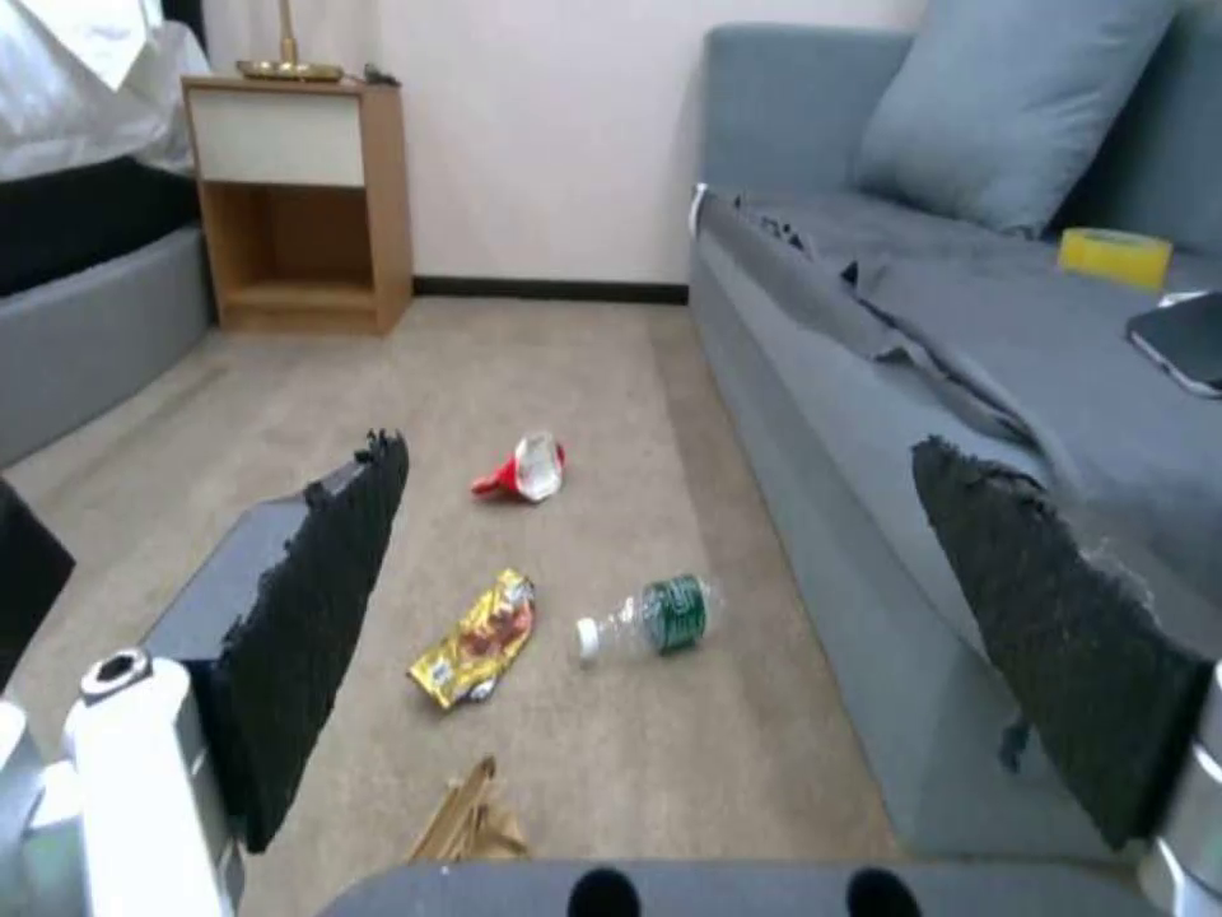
[request] What's your best estimate of how long the wrapper seen at (475,639) is? If something is missing from the image, reply not visible.
[reply] 0.168 m
